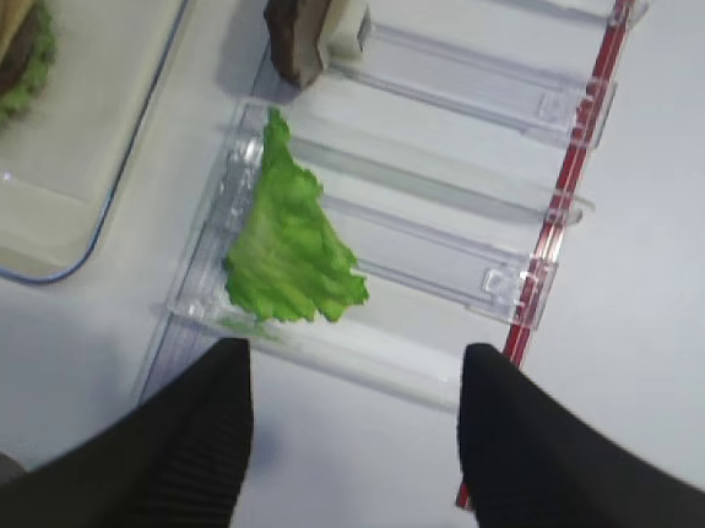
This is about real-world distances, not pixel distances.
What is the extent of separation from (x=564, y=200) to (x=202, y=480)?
10.80 inches

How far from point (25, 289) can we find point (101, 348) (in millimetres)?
53

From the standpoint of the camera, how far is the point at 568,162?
32.1 centimetres

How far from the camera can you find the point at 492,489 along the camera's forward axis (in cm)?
9.9

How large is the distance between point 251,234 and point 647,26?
243 millimetres

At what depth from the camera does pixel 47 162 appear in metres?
0.334

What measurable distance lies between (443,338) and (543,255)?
0.229 feet

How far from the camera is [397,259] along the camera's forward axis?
1.058 ft

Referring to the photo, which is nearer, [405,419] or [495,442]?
[495,442]

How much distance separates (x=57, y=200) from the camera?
1.089 feet

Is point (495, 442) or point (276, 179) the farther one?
point (276, 179)

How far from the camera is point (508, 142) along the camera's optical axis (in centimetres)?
32.4

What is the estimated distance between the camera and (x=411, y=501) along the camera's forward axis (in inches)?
12.31

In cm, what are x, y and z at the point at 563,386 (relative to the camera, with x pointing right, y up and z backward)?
(11.0, -6.4, -31.3)

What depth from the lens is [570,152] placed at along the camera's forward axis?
1.054ft

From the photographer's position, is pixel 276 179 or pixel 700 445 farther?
pixel 700 445

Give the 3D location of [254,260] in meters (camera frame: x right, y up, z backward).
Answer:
(-0.046, 0.002, -0.281)

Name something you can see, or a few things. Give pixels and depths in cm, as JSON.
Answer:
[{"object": "meat patty", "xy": [297, 28], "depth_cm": 25.5}, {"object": "loose lettuce leaf", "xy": [288, 244], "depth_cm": 25.5}]
